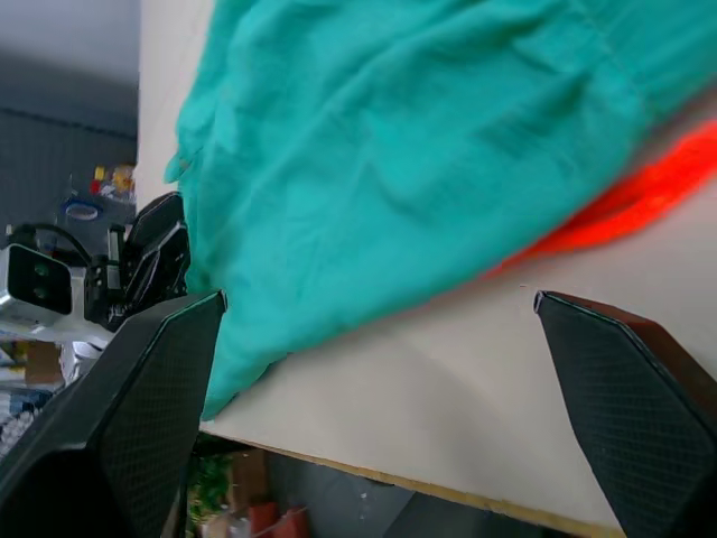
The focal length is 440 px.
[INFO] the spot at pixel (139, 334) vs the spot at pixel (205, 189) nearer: spot at pixel (139, 334)
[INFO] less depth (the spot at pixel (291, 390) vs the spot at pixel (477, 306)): spot at pixel (477, 306)
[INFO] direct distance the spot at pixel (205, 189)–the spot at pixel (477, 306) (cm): 19
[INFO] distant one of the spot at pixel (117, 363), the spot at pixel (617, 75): spot at pixel (617, 75)
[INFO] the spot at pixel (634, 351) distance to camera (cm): 7
